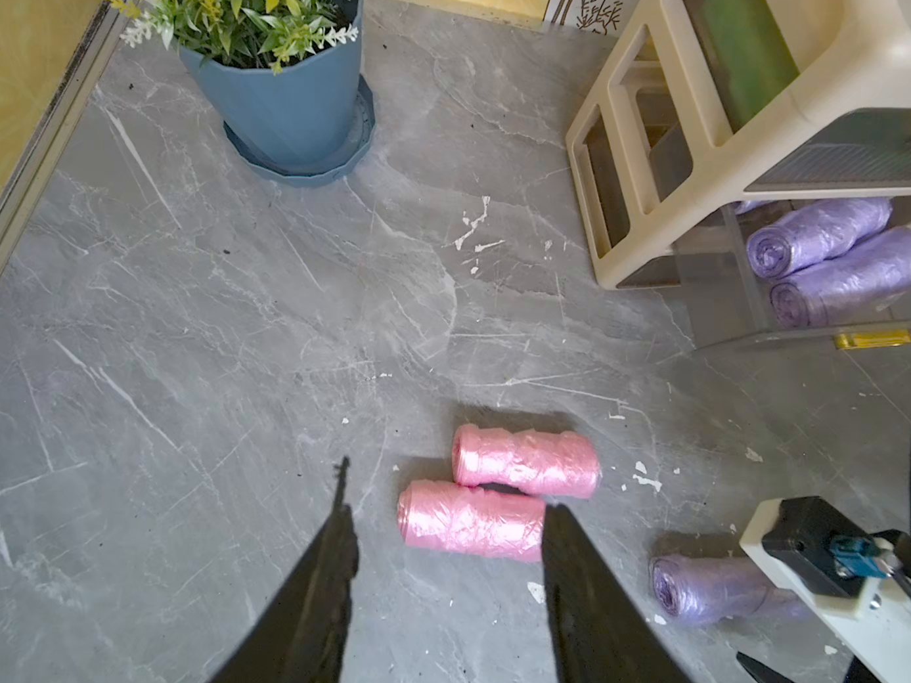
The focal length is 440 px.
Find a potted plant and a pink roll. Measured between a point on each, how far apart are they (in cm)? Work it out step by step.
Potted plant: at (254, 0), depth ≈ 25.5 cm
Pink roll: at (539, 463), depth ≈ 30.8 cm
Gap across the image ≈ 32.4 cm
Depth gap = 30.8 - 25.5 = 5.3 cm
Total distance = √(gap across the image² + depth gap²) = √(32.4² + 5.3²) = 32.8 cm
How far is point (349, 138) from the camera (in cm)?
40.8
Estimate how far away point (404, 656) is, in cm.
28.7
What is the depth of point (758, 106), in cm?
23.0
